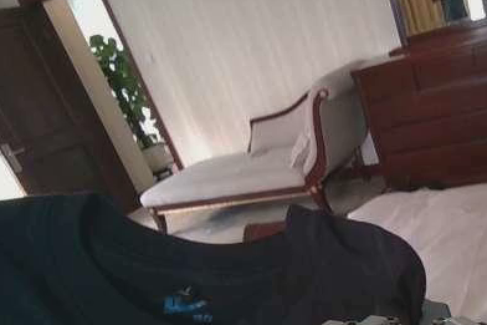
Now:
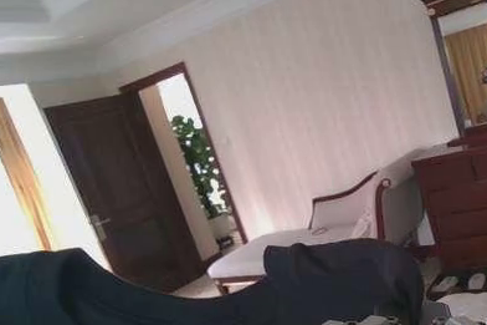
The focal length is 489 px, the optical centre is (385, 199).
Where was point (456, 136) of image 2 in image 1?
[398, 44]
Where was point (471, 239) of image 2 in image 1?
[415, 153]
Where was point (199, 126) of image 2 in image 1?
[120, 45]
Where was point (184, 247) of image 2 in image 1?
[116, 179]
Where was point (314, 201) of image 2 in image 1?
[252, 122]
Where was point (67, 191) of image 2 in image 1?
out of view
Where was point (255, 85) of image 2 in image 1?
out of view
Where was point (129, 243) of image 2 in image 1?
[51, 175]
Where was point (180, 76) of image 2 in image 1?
out of view
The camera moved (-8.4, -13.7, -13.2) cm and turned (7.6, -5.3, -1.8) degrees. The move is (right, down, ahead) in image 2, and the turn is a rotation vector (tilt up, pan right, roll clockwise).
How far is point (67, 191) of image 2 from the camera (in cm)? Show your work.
Match in image 1: out of view, so can't triangulate
Estimated depth ≈ 422.8 cm
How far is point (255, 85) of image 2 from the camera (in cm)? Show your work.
Match in image 1: out of view, so can't triangulate
Estimated depth ≈ 406.8 cm
